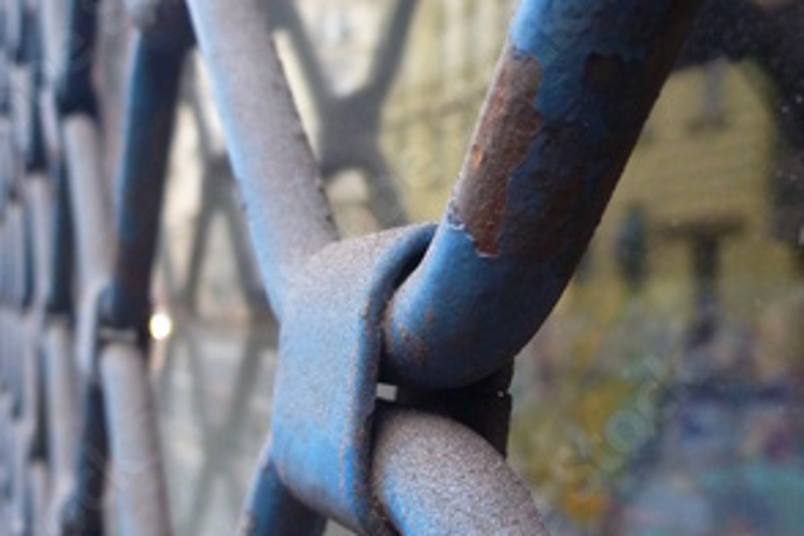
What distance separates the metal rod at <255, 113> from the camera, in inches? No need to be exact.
11 in
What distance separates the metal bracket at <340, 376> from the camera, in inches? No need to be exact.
8 in
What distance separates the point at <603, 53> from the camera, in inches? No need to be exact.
7 in
